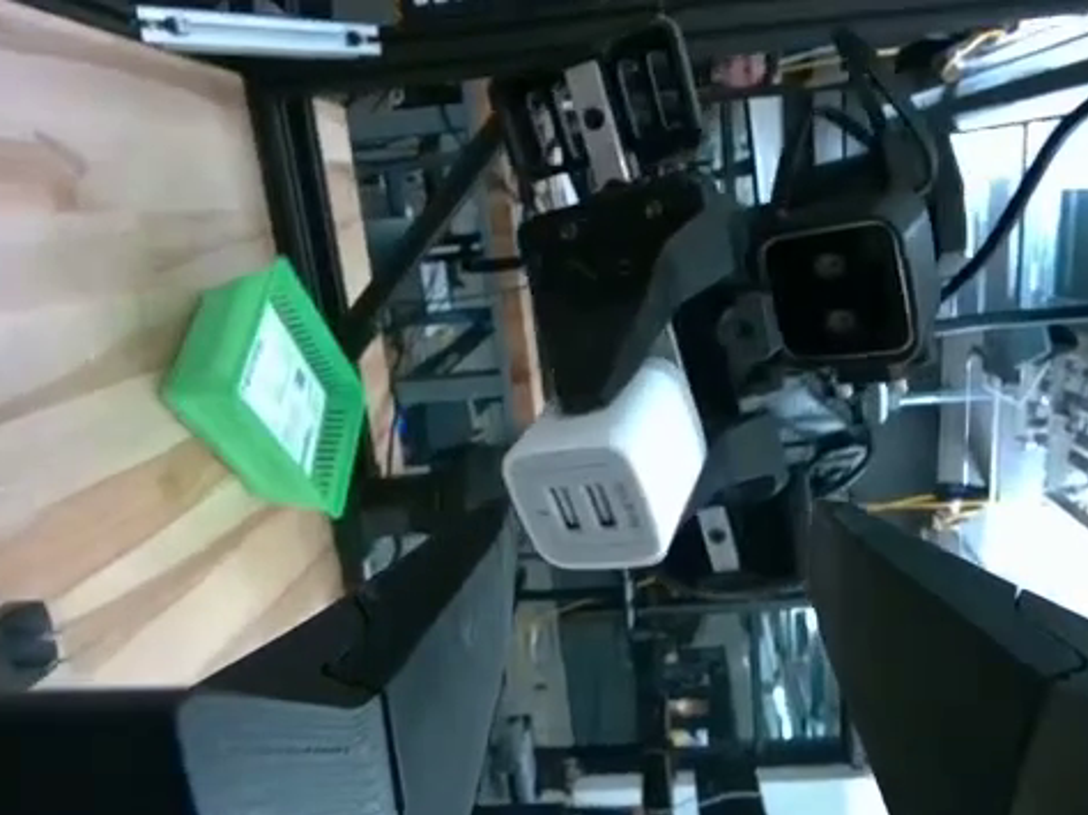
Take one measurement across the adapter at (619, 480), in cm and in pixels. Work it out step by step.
Actual size ≈ 3.3 cm
Endpoints: (584, 414), (661, 558)
Size in pixels = √((661 − 584)² + (558 − 414)²) = 163 px
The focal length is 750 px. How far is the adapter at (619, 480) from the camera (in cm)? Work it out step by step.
Distance from the camera = focal length × actual size ÷ size in pixels = 750 × 3.3 ÷ 163 = 15.2 cm
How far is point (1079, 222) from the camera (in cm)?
278.4
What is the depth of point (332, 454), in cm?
55.2
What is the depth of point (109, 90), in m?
0.407
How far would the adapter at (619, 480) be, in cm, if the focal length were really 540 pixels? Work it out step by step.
Distance from the camera = focal length × actual size ÷ size in pixels = 540 × 3.3 ÷ 163 = 10.9 cm
